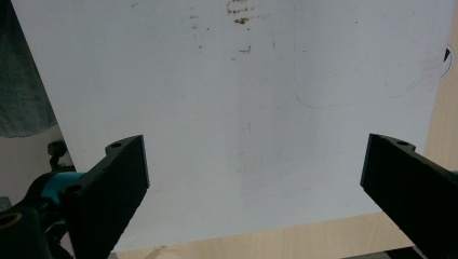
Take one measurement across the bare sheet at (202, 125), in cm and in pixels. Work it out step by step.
Real span ≈ 51.6 cm
Opposite edges: (61, 125), (428, 125)
Apparent span = 428 - 61 = 367 px
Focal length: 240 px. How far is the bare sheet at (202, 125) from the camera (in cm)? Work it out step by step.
Depth = focal length * real span / apparent span = 240 * 51.6 / 367 = 33.7 cm
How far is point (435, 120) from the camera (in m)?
0.38
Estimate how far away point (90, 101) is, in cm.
28.8
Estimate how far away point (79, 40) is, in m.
0.27
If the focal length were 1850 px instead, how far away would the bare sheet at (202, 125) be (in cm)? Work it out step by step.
Depth = focal length * real span / apparent span = 1850 * 51.6 / 367 = 260.1 cm
